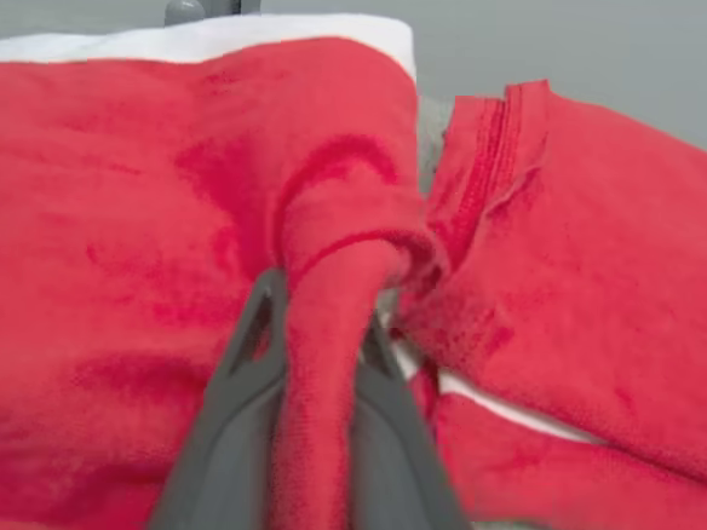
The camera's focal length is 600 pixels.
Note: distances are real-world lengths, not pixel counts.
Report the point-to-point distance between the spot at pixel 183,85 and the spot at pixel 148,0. As the crow flies, the spot at pixel 183,85 to the spot at pixel 148,0 is 0.466 meters.
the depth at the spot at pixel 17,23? The camera is separated from the spot at pixel 17,23 by 0.249 meters.
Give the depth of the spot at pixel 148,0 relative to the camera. Measured from the camera, the spot at pixel 148,0 is 0.541 meters away.
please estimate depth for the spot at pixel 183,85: Along the camera's viewing axis, the spot at pixel 183,85 is 0.149 meters out.
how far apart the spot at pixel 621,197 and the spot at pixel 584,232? Straight-line distance, the spot at pixel 621,197 to the spot at pixel 584,232: 0.029 meters.
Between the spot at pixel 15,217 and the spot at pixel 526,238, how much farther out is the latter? The front-to-back separation from the spot at pixel 15,217 back to the spot at pixel 526,238 is 0.046 meters.
